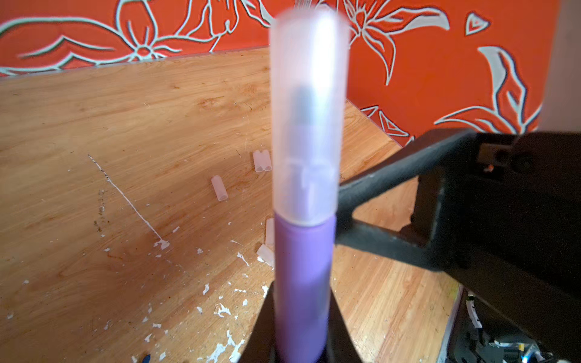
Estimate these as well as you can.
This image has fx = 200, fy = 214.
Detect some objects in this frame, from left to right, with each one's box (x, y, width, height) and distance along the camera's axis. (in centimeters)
small pink plastic piece: [211, 175, 17, 26]; 31.3 cm
small pink plastic piece: [253, 150, 11, 22]; 37.5 cm
small pink plastic piece: [257, 244, 18, 24]; 28.9 cm
small pink plastic piece: [261, 150, 11, 21]; 36.9 cm

